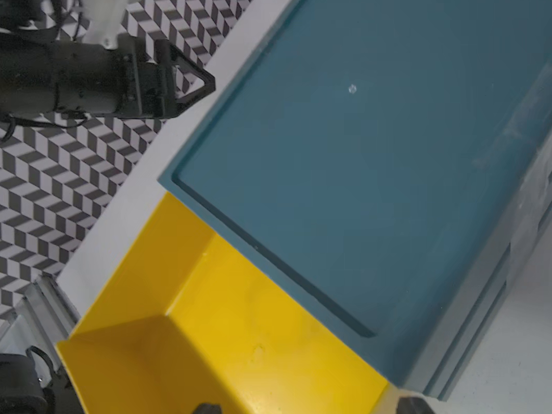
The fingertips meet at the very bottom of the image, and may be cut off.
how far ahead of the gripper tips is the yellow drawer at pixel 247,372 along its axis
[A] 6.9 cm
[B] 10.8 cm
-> B
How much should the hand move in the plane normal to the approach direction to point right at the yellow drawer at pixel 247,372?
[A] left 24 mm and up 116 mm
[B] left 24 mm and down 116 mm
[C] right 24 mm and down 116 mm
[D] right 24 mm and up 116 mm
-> B
